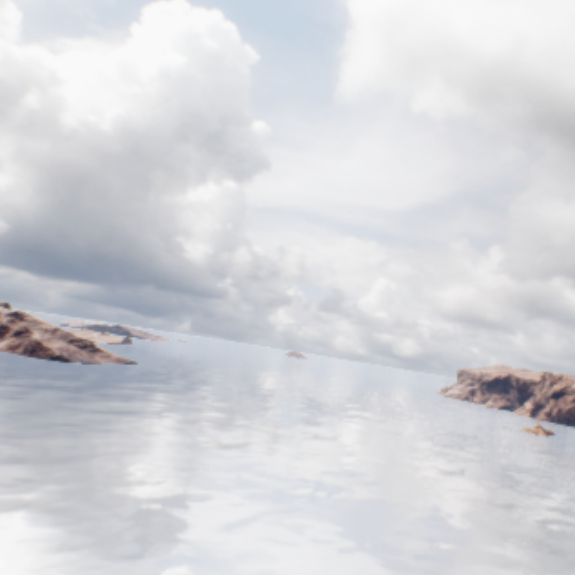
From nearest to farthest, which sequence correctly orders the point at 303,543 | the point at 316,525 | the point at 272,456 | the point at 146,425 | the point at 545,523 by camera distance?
the point at 303,543, the point at 316,525, the point at 545,523, the point at 272,456, the point at 146,425

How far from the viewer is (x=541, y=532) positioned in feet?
161

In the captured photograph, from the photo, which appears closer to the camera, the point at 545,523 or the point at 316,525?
the point at 316,525

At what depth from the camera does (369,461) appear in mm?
70902

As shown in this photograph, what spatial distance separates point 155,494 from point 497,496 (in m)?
37.0

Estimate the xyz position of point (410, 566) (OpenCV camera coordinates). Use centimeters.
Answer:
(843, 1880, 3739)

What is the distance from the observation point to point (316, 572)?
115 ft

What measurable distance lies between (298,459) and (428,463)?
19.9 metres

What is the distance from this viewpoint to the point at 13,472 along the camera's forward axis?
4839 cm

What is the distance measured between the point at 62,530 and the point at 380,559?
20.1 m

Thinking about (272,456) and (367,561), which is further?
(272,456)

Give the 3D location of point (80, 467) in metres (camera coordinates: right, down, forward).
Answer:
(-17.00, 15.62, 52.15)

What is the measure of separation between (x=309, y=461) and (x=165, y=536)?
30.0 metres

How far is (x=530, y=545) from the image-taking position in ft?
148

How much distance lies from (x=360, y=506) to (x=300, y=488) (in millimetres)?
6336

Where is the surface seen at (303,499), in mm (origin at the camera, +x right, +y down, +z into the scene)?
(1827, 18797, 50471)

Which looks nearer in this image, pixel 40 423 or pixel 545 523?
pixel 545 523

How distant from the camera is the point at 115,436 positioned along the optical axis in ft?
218

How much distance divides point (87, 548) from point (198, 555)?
6206 millimetres

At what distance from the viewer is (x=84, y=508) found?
137 feet

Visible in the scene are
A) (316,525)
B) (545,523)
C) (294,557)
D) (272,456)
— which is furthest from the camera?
(272,456)

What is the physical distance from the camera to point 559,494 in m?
66.0

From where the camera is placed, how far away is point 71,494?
44.7 m
